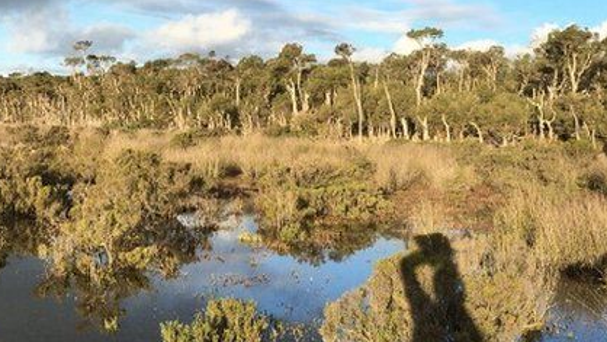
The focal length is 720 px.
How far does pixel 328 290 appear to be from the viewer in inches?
488

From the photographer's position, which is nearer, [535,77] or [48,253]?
[48,253]

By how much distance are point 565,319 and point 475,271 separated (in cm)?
262

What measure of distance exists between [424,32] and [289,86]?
46.6ft

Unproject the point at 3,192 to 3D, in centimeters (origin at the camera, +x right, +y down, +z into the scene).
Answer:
(-702, 47, 1775)

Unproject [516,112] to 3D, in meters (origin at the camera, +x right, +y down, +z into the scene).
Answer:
(11.38, -3.10, 37.32)

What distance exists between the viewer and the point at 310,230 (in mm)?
17484

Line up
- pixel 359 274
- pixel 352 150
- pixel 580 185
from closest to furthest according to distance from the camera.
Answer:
pixel 359 274
pixel 580 185
pixel 352 150

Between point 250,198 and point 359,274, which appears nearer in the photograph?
point 359,274

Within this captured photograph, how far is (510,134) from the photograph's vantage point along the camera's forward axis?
38298 mm

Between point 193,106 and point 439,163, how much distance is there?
4832cm

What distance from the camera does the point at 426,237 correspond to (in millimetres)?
9226

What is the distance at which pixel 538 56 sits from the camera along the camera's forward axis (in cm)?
5930

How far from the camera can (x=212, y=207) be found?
67.9ft

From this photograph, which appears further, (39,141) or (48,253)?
(39,141)

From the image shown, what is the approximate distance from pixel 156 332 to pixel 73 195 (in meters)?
10.7

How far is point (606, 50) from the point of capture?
55127mm

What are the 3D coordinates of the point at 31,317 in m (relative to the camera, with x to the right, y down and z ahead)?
(-3.83, 2.05, 10.79)

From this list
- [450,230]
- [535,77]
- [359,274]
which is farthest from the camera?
[535,77]

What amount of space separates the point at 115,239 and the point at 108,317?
3.28 meters

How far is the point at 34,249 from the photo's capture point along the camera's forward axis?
1523cm

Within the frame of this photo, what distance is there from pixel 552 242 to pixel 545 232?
576 millimetres

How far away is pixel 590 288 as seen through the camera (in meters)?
11.5
